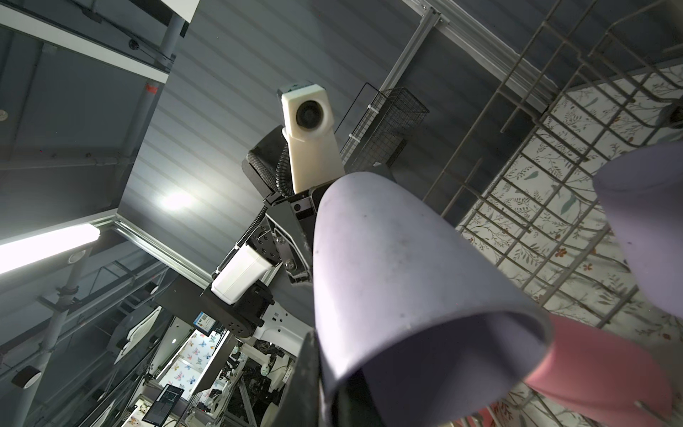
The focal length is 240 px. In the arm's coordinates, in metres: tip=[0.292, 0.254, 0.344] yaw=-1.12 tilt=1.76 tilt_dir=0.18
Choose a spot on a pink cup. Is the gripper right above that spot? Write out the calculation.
Pink cup: at (596, 372)
Going straight down, the gripper lands at: (421, 408)
Offset right in the image ~ 0.055 m
Offset up in the image ~ 0.090 m
Image right, in the arm's axes = (cos(yaw), sin(yaw)) = (cos(-1.12), sin(-1.12)) = (0.436, -0.900)
Image up, in the arm's axes = (-sin(yaw), cos(yaw)) = (0.900, 0.436)
Move = offset right * image right + offset up * image up = 0.055 * (0.436, -0.900) + 0.090 * (0.900, 0.436) = (0.105, -0.010) m
Goal = tip + move = (0.292, 0.254) + (0.105, -0.010) = (0.397, 0.244) m
Length of the move = sqrt(0.105**2 + (-0.010)**2) = 0.105 m
Lined up (within 0.02 m)? 0.105 >= 0.02, so no
